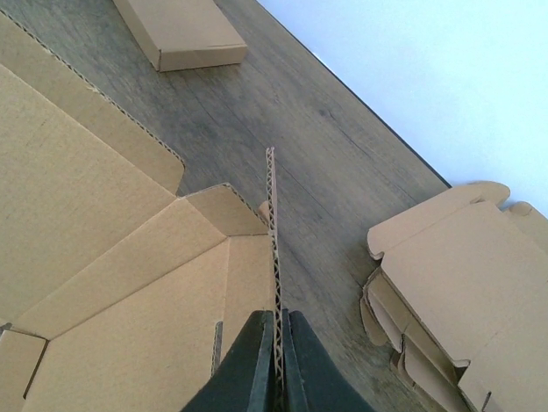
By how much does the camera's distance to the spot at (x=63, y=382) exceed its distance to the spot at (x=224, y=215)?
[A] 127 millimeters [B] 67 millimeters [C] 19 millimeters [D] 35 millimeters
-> [B]
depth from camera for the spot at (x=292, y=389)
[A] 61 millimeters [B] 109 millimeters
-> [A]
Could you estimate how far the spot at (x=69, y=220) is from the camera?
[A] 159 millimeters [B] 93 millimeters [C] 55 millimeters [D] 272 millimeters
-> [A]
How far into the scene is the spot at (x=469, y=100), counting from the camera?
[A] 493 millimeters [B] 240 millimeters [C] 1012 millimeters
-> [A]
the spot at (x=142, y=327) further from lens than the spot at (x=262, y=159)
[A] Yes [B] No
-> [B]
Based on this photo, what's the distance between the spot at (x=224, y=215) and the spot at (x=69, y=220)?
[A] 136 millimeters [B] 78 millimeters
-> [B]
